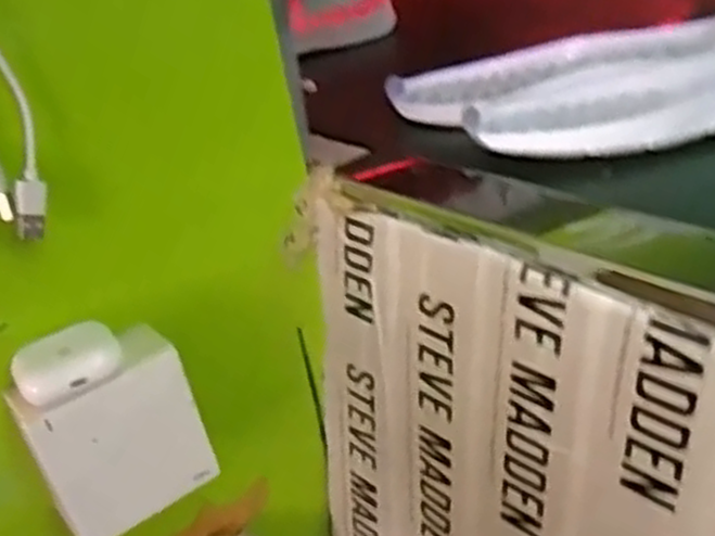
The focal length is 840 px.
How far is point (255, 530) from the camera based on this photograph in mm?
552

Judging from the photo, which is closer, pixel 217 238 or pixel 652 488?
pixel 652 488

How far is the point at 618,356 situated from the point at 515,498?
115 mm

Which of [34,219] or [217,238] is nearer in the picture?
[34,219]

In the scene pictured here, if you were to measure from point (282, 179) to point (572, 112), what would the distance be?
0.172 metres

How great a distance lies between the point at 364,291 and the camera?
49.5 cm

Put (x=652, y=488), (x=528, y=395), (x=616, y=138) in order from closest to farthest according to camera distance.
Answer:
(x=652, y=488)
(x=528, y=395)
(x=616, y=138)

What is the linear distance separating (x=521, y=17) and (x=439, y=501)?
526mm

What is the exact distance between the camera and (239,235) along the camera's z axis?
0.487m

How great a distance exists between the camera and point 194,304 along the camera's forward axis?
48.5cm

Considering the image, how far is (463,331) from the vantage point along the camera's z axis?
0.436 metres

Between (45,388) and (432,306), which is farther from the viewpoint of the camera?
(432,306)

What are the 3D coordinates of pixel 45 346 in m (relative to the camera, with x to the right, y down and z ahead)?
(-0.155, 0.039, 0.400)

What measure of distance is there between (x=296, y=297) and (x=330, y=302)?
0.069ft

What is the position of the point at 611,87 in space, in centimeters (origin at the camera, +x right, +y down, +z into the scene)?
(14.1, -9.9, 52.8)

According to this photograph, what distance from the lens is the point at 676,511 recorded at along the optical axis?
36.0cm

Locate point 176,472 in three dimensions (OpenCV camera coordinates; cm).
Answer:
(-9.8, 11.1, 43.9)

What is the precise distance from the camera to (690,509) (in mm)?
355

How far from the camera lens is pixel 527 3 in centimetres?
86.5

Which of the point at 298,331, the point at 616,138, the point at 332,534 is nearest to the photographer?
the point at 616,138

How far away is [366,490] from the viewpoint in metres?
0.546

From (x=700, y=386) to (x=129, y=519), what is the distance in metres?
0.280

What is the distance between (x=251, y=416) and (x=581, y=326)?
0.776 feet
